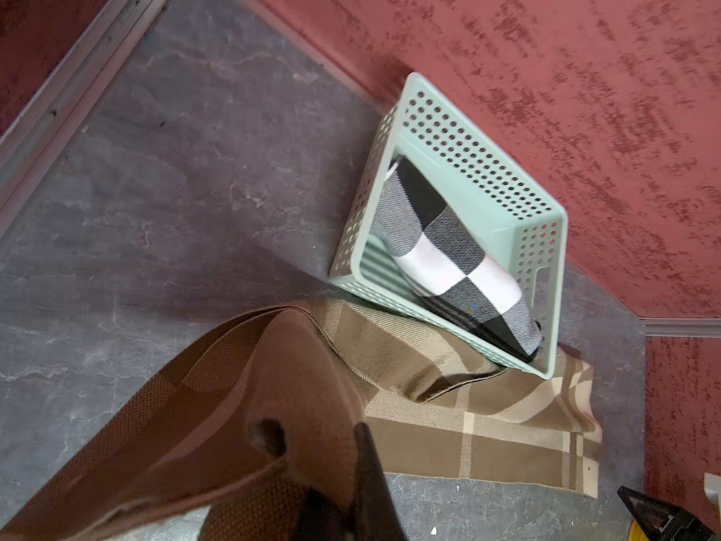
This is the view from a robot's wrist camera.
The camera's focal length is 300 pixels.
**So how far away from us is point 124,229 in this picture in millimeters? Answer in a sentence.**
In camera coordinates, point 124,229 has a depth of 265 mm.

**Less than 500 mm from the camera: is that where point 404,286 is?**
yes

**Give me the depth of point 325,255. [millimeters] Answer in a sentence.**
The photo places point 325,255 at a depth of 365 mm.

